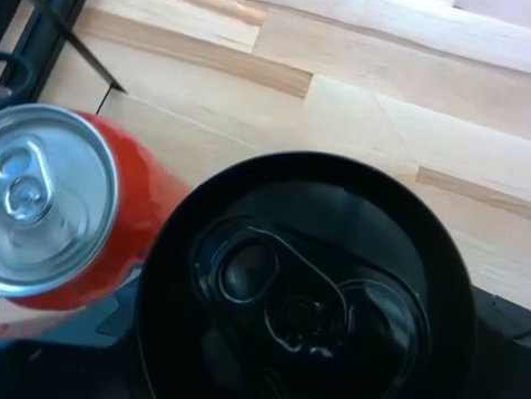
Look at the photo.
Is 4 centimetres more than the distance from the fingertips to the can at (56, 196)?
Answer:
no
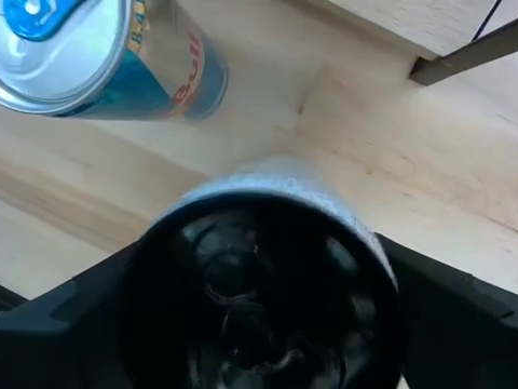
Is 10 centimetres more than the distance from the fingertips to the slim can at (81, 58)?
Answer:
yes
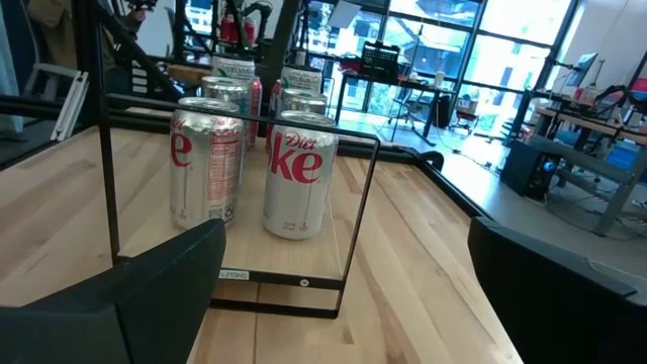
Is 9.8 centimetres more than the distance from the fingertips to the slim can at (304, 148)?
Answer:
no
